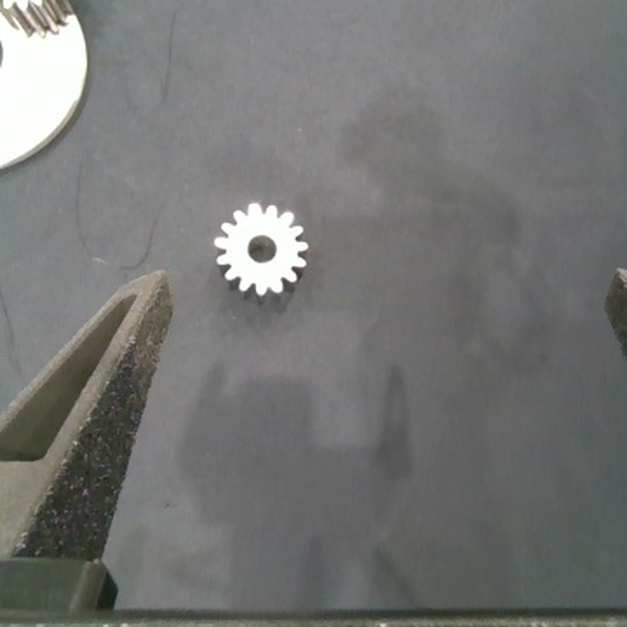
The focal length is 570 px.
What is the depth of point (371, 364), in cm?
33.6
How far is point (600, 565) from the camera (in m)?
0.340
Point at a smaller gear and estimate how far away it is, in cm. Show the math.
Location: (262, 246)
Edges: (243, 213), (282, 289)
Size in pixels = √((282 − 243)² + (289 − 213)²) = 85 px
True size ≈ 4.7 cm
Depth = focal length × true size / size in pixels = 570 × 4.7 / 85 = 31.5 cm
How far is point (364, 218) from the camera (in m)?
0.344
